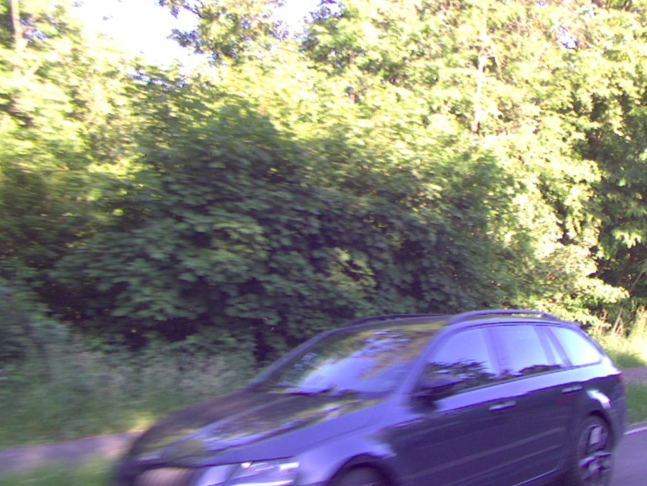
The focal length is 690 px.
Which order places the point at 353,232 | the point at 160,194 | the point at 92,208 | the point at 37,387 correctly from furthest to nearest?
the point at 353,232 → the point at 92,208 → the point at 160,194 → the point at 37,387

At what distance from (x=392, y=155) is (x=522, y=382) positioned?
843cm

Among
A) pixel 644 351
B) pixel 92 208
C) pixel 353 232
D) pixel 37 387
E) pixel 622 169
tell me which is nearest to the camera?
pixel 37 387

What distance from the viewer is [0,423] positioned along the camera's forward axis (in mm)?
7699

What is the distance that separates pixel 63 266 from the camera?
11.6m

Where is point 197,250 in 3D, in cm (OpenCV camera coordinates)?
(-190, 12, 1042)

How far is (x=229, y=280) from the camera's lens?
1045 cm

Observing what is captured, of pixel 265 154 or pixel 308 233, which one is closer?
pixel 265 154

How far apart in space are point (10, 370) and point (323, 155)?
20.0 feet

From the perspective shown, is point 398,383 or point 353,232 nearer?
point 398,383

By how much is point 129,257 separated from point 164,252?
94 cm

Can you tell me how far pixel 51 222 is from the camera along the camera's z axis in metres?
12.7

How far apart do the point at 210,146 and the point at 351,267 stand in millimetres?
4125

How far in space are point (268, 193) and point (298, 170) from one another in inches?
45.6

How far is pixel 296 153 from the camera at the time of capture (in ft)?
36.8

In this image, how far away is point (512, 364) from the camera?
4814 mm

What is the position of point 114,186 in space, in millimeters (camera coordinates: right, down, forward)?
(-3764, -968, 12518)

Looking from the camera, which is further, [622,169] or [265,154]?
[622,169]

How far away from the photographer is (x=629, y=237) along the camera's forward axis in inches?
909

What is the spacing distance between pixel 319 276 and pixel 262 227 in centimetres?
120

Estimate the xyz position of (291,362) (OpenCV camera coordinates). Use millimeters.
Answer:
(-239, 851, 5078)

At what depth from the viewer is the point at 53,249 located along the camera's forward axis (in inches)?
483

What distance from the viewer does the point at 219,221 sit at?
33.9ft
